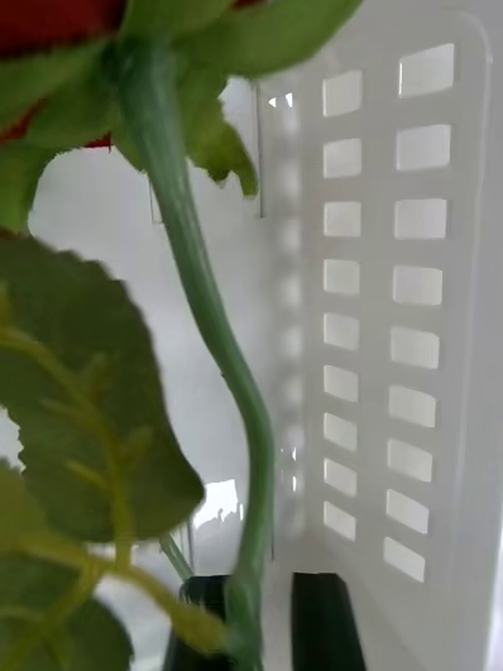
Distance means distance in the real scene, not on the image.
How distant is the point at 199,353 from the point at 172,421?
1.24 inches

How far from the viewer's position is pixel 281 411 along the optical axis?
0.807 ft

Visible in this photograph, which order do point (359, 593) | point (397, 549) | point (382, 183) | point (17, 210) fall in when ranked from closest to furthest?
1. point (17, 210)
2. point (382, 183)
3. point (397, 549)
4. point (359, 593)

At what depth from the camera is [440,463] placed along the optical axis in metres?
0.197

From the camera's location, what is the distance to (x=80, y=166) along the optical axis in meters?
0.175

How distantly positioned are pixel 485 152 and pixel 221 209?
101 mm

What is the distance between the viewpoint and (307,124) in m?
0.218

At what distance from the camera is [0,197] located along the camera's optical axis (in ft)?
0.462

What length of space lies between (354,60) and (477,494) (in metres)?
0.175

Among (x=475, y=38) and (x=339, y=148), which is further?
(x=339, y=148)

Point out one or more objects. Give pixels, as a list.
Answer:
- red flower (199, 305)

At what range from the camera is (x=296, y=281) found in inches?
9.33

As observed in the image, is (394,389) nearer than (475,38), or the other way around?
(475,38)

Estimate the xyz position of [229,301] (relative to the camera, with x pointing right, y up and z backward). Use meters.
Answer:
(-0.010, 0.015, -0.219)

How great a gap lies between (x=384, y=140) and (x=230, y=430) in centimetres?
13.9

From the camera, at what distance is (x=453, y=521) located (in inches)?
7.78

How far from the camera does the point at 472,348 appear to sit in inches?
7.00

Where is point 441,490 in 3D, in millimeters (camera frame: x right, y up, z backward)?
(77, -63, -199)
